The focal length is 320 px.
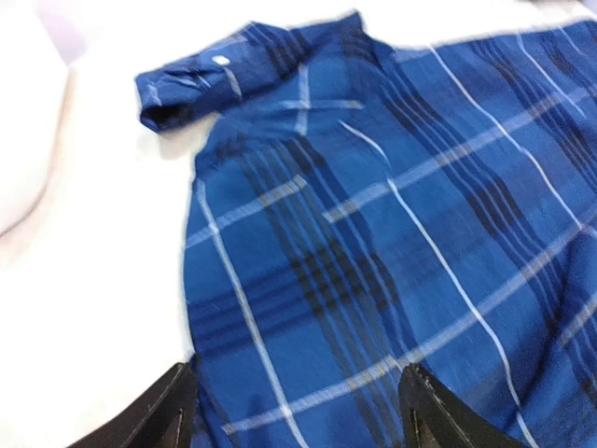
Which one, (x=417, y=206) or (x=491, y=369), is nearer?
(x=491, y=369)

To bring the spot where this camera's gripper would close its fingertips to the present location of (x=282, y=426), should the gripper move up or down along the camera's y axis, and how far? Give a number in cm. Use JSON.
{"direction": "down", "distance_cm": 6.3}

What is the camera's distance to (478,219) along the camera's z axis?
19.9cm

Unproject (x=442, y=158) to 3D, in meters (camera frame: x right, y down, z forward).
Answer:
(0.113, -0.047, 0.224)

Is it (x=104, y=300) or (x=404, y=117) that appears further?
(x=404, y=117)

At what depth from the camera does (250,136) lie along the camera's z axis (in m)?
0.24

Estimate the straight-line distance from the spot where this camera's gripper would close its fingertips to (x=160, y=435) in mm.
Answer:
45

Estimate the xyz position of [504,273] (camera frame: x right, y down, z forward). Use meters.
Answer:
(0.138, 0.036, 0.178)

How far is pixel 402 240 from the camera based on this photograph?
0.651 feet

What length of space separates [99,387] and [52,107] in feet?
1.07

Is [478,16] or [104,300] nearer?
[104,300]

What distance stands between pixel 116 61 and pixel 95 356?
0.38 meters

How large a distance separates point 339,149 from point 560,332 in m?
0.21

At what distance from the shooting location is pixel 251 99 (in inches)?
10.39

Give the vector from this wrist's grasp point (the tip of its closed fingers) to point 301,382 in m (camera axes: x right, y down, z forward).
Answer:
(0.003, 0.039, 0.070)

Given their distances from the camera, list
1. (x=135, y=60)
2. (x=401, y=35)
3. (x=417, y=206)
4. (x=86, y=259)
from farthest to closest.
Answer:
(x=135, y=60) → (x=401, y=35) → (x=86, y=259) → (x=417, y=206)

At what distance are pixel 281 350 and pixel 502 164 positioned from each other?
214mm

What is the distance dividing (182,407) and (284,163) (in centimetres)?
17.2

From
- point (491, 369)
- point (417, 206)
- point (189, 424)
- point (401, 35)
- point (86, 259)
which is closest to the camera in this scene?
point (189, 424)

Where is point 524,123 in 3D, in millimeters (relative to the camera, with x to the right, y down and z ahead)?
(204, -85, 225)

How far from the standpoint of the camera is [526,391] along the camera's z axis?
0.14 meters

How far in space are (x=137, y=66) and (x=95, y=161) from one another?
0.15 metres

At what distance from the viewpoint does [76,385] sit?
0.18m

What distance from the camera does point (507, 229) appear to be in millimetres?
193

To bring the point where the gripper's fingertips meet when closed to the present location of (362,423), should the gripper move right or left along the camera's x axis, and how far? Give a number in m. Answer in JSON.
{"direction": "right", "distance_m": 0.036}

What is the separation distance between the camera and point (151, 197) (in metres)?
0.25

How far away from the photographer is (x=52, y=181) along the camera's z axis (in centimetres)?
28.0
